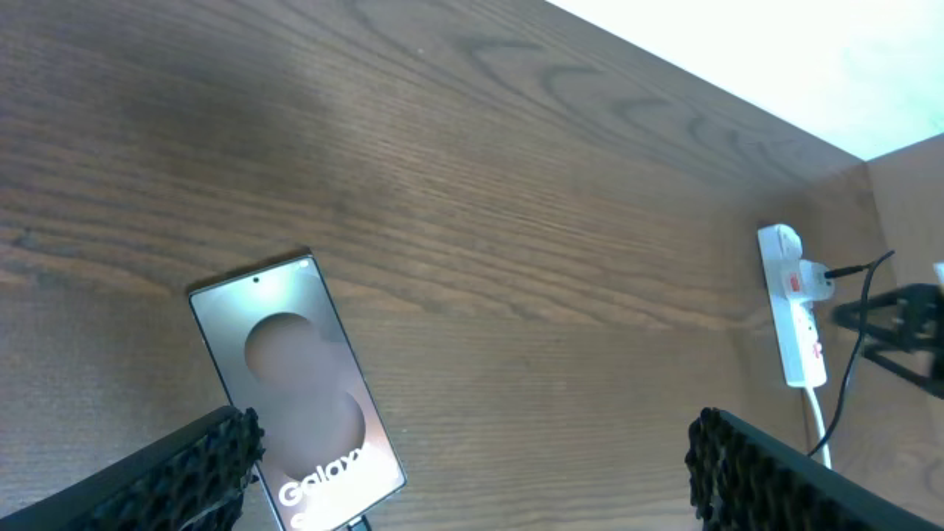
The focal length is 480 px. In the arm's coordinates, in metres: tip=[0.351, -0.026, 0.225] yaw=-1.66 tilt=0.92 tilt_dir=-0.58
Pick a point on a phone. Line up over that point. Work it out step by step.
Phone: at (276, 341)
Where the gripper would land: (271, 426)
Gap right in the picture ≈ -0.003 m
Gap up in the picture ≈ 0.049 m
Picture right, in the arm's axes = (cos(yaw), sin(yaw)) = (cos(-1.66), sin(-1.66)) = (-0.089, -0.996)
Picture up, in the arm's axes = (-sin(yaw), cos(yaw)) = (0.996, -0.089)
Move = gap right × picture right + gap up × picture up = -0.003 × (-0.089, -0.996) + 0.049 × (0.996, -0.089) = (0.049, -0.001) m
Target = tip + move = (0.351, -0.026) + (0.049, -0.001) = (0.400, -0.027) m
Length of the move = √(0.049² + (-0.001)²) = 0.049 m
Lined up to begin with (within 0.02 m)? 0.049 ≥ 0.02, so no
